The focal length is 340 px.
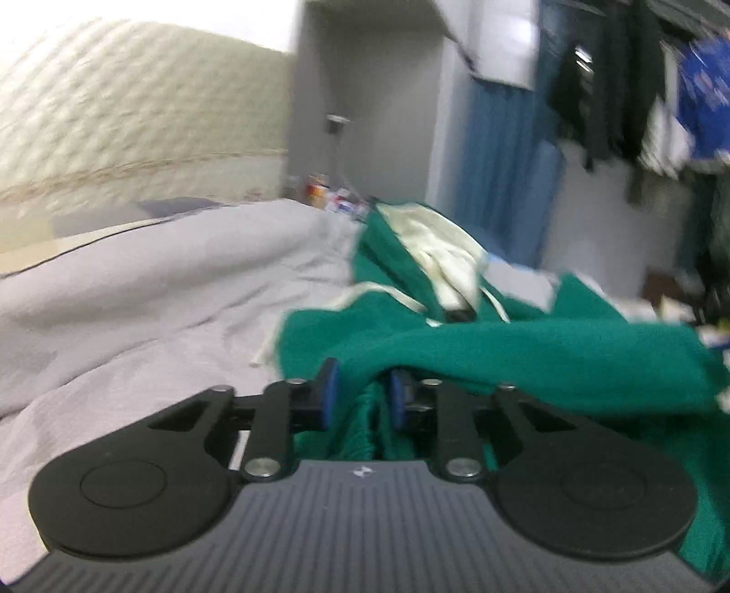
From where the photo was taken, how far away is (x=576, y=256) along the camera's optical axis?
2006 millimetres

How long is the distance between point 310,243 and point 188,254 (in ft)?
0.832

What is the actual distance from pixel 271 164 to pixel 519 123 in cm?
160.2

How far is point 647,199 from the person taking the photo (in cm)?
130.8

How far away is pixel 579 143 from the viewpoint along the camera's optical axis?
1.604 meters

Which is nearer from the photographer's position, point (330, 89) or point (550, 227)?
point (330, 89)

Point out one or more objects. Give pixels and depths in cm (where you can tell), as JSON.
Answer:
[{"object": "rack", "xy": [690, 13]}, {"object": "green hoodie", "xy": [548, 356]}, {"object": "grey bed cover", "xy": [159, 274], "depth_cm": 34.9}, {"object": "quilted headboard", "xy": [114, 128], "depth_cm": 49.5}, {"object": "cream-lined hood", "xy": [438, 247], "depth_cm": 60.6}]

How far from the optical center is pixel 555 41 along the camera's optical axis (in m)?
1.253

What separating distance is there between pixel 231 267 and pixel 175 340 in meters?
0.154

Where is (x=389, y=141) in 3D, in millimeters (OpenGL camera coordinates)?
(104, 621, -1365)

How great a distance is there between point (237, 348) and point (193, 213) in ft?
0.947

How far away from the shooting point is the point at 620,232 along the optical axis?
1.812m

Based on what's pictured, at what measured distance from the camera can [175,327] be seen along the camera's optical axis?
0.357 metres

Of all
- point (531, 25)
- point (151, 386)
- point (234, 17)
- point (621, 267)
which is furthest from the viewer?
point (621, 267)

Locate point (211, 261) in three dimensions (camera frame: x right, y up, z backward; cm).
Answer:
(-20.6, 3.3, -42.1)

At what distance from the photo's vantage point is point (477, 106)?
185.0 centimetres

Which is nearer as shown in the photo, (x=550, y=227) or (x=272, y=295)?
(x=272, y=295)

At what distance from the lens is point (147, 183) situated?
625 millimetres
